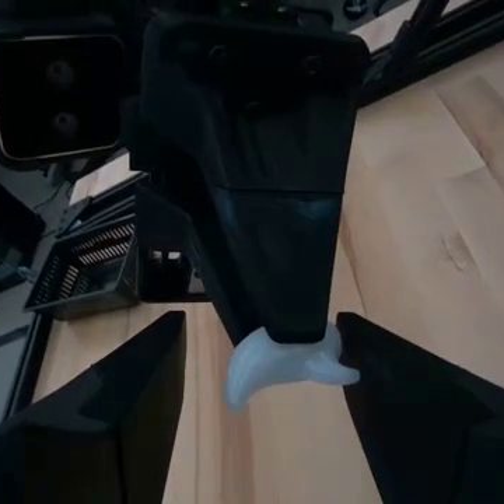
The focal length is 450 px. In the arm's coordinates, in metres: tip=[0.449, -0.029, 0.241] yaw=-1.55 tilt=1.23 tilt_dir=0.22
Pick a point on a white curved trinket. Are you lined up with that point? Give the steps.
White curved trinket: at (290, 371)
Going straight down, the gripper lands at: (271, 334)
Offset right in the image ~ 0.007 m
Offset up in the image ~ -0.016 m
Image right, in the arm's axes = (cos(yaw), sin(yaw)) = (cos(-1.55), sin(-1.55)) = (0.021, -1.000)
Image up, in the arm's axes = (-sin(yaw), cos(yaw)) = (1.000, 0.021)
Move = offset right * image right + offset up * image up = 0.007 * (0.021, -1.000) + (-0.016) * (1.000, 0.021) = (-0.016, -0.007) m
Goal = tip + move = (0.449, -0.029) + (-0.016, -0.007) = (0.433, -0.036) m
Length of the move = sqrt((-0.016)**2 + (-0.007)**2) = 0.017 m
Lined up (within 0.02 m)? 0.017 < 0.02, so yes
